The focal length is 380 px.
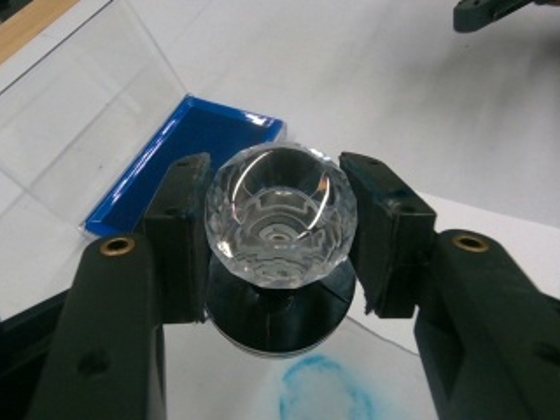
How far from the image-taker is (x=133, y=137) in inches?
11.78

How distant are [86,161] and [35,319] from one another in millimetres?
249

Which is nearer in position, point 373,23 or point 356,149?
point 356,149

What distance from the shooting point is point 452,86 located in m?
0.319

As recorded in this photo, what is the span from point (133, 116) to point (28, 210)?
107 millimetres

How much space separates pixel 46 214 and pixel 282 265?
0.240 m

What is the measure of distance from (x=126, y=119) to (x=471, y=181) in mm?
262

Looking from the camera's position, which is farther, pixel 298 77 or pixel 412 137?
pixel 298 77

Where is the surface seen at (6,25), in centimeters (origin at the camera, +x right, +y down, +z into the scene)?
(-33.1, -22.3, 43.5)

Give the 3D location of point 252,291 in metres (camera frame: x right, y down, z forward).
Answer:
(-0.008, 0.024, 0.110)

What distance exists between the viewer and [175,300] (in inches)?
3.27

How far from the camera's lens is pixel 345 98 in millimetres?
315

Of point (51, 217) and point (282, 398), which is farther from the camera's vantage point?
point (51, 217)

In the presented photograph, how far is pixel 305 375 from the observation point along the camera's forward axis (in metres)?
0.199

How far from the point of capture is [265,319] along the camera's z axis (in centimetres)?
10.8

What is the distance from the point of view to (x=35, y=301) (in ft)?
0.733

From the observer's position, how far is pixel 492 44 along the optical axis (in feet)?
1.139
